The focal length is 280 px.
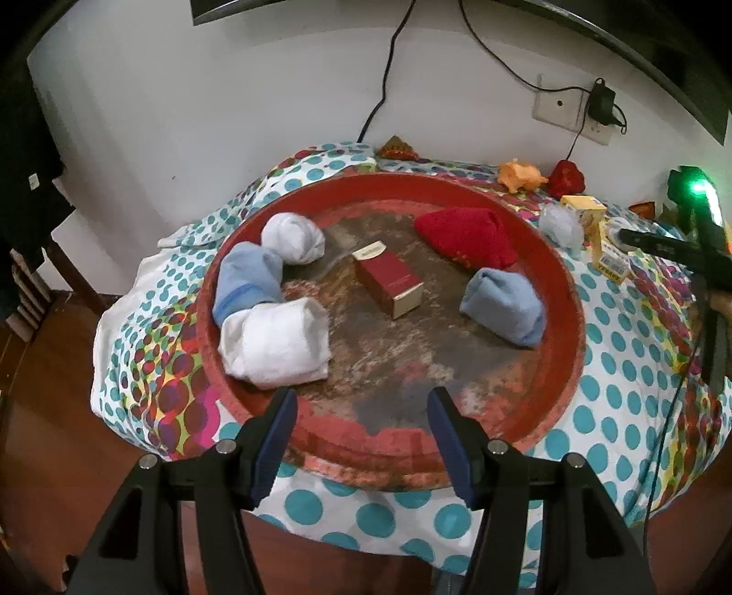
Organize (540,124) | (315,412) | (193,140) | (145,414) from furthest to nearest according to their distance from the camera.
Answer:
(193,140)
(540,124)
(145,414)
(315,412)

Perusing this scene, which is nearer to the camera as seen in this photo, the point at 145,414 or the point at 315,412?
the point at 315,412

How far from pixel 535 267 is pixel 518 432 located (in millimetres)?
173

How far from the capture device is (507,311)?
0.581 ft

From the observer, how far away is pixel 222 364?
171mm

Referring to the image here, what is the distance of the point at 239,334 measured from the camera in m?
0.178

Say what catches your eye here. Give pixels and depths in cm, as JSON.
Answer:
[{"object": "small white ball", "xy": [293, 238], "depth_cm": 22.3}, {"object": "white sock roll", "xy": [279, 341], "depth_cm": 16.0}, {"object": "dark red box", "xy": [389, 279], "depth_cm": 21.2}, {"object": "red pouch", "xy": [467, 236], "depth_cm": 23.0}, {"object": "round red tray", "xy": [567, 293], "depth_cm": 19.5}]

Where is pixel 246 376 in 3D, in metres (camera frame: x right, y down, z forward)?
(-0.074, 0.039, 0.168)

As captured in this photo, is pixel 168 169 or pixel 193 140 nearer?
pixel 193 140

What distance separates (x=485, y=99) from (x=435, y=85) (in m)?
0.082

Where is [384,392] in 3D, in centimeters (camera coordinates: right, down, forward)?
(1.6, 5.3, 18.8)

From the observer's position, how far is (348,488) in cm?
14.7

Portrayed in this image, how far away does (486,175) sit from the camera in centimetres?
38.0

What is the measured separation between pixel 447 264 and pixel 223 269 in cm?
20.1

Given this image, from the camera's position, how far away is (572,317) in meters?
0.183

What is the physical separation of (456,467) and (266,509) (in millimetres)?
136

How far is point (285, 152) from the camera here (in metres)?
0.444

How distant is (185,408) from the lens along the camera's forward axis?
7.17 inches
